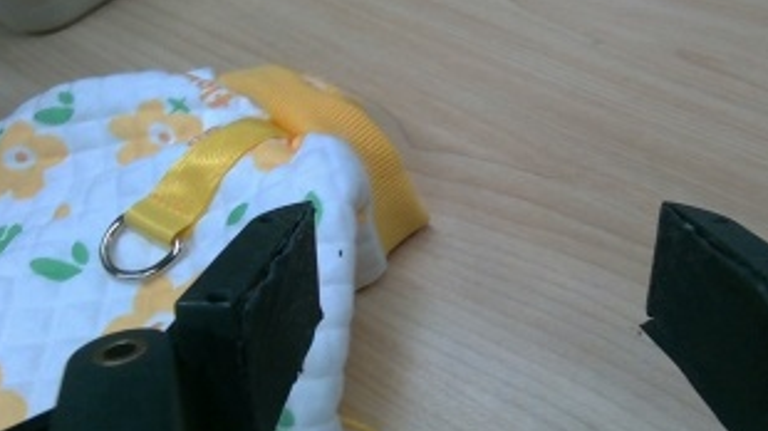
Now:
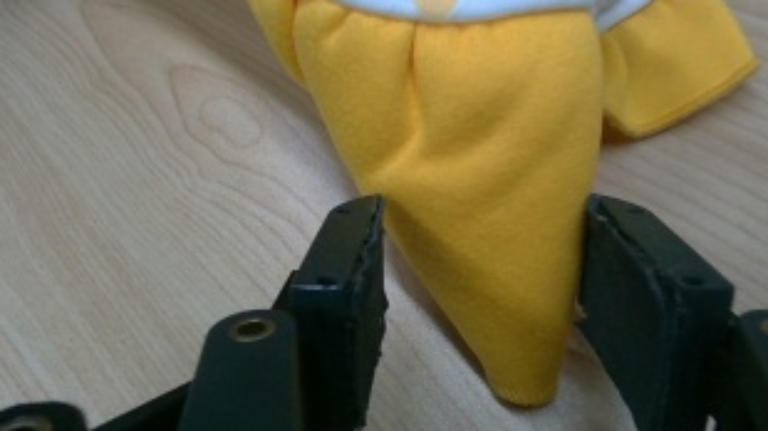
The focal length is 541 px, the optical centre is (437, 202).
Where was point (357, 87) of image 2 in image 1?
hidden
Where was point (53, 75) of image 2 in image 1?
hidden
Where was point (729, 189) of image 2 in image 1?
[579, 389]
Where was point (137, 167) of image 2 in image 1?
hidden
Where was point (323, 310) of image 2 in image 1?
on the gripper
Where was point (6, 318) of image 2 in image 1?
out of view
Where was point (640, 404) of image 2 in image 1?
on the gripper
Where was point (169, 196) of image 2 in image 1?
out of view
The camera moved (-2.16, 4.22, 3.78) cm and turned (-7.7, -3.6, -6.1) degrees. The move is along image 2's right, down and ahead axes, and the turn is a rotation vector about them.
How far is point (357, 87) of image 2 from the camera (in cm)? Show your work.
In image 1: hidden, so can't triangulate
Depth by eye ≈ 9.3 cm
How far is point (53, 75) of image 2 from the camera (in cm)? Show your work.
In image 1: hidden, so can't triangulate
Depth by eye ≈ 17.3 cm
